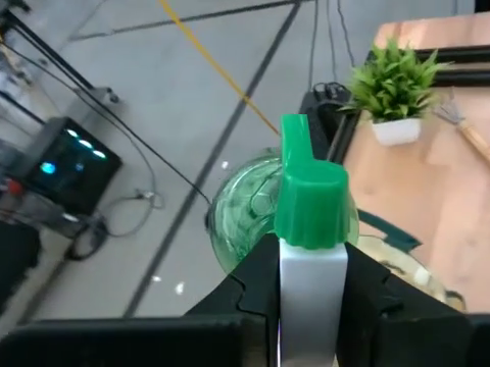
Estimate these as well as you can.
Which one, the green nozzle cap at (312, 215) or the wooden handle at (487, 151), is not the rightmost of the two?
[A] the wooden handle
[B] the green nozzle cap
B
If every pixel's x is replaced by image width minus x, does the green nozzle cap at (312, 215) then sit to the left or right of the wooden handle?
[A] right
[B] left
A
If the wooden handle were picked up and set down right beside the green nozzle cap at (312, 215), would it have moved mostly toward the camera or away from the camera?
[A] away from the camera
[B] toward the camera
B
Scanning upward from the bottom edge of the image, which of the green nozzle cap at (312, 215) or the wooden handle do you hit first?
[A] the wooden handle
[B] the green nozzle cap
B
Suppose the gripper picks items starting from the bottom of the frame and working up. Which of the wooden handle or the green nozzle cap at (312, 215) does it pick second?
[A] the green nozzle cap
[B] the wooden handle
B
